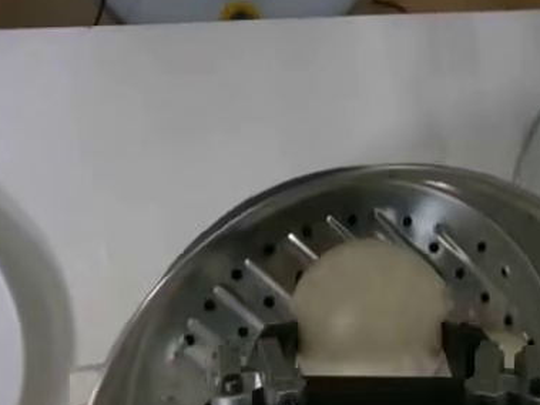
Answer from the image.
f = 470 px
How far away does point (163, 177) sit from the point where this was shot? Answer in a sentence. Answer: Measured from the camera, point (163, 177) is 413 millimetres away.
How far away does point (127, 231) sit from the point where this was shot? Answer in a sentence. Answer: Measured from the camera, point (127, 231) is 412 millimetres away.
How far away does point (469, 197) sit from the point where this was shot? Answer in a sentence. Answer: Measured from the camera, point (469, 197) is 246 millimetres away.
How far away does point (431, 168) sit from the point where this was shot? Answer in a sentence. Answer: Measured from the camera, point (431, 168) is 206 millimetres away.
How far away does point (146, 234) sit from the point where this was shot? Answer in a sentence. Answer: Measured from the camera, point (146, 234) is 413 millimetres away.
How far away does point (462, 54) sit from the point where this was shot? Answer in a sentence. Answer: Measured from the camera, point (462, 54) is 430 millimetres away.
